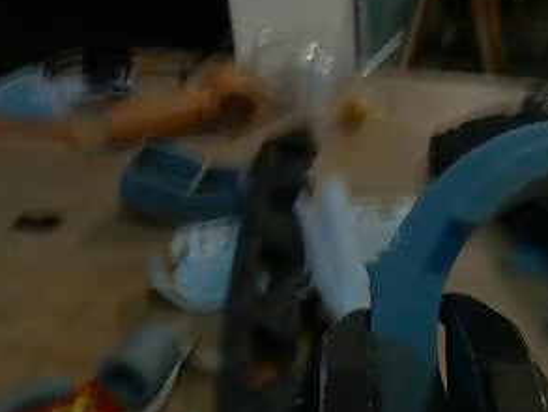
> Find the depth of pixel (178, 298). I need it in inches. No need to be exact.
15
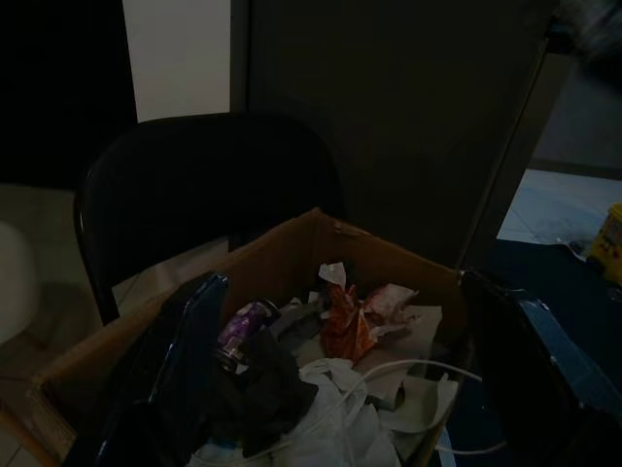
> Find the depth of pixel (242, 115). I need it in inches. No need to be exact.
23
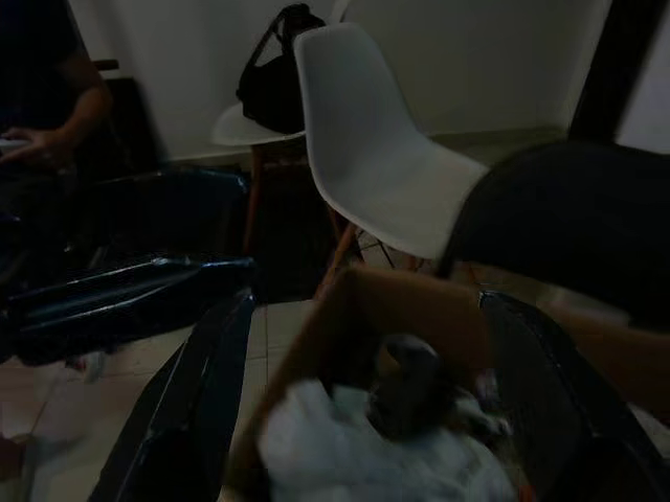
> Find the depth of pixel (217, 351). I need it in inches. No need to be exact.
3
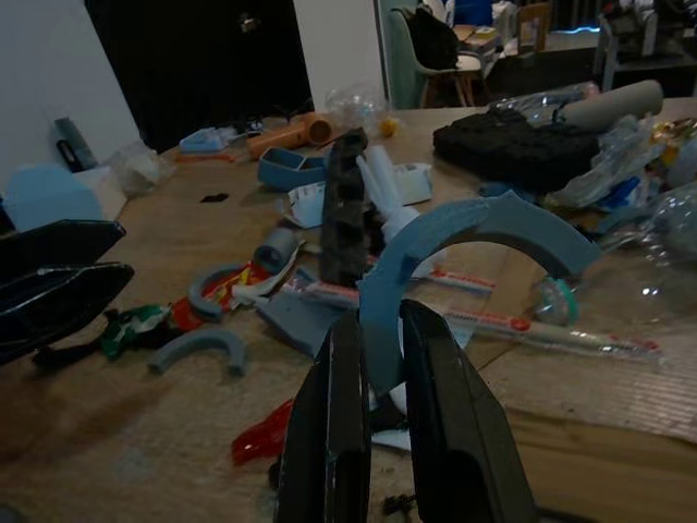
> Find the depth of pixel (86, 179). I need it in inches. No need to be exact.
20
